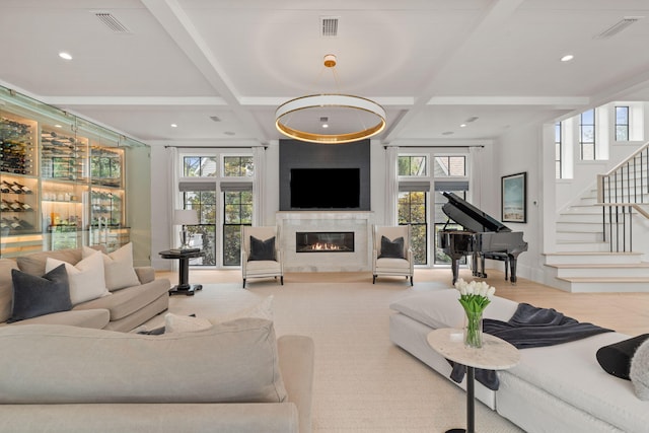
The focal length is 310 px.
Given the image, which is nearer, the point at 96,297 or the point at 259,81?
the point at 96,297

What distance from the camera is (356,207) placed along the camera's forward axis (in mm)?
7152

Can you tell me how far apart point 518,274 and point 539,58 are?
4.35 metres

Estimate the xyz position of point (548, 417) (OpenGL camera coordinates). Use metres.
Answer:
(1.18, -1.06, -1.65)

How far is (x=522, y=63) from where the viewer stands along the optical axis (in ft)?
12.0

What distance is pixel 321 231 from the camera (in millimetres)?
7117

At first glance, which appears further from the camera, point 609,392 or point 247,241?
point 247,241

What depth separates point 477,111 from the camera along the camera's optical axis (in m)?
5.05

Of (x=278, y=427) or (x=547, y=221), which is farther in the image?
(x=547, y=221)

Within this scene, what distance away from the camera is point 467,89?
14.5 ft

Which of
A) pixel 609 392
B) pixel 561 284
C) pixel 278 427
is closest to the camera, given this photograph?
pixel 278 427

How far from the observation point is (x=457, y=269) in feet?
18.8

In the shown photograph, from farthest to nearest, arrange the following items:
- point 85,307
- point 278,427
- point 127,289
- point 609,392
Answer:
1. point 127,289
2. point 85,307
3. point 609,392
4. point 278,427

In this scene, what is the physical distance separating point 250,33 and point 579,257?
20.9ft

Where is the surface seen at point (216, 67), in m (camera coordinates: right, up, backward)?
(-1.24, 1.71, -3.58)

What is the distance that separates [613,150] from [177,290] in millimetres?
9449

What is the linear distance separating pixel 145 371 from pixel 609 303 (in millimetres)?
5693

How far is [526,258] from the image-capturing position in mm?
6188

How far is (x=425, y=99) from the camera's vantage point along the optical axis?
14.5 feet

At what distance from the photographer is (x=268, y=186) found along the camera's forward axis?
727 centimetres

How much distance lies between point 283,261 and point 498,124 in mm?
5021

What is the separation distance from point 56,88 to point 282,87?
317 cm

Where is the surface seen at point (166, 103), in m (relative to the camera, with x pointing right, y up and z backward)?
(-2.36, 1.68, -4.66)
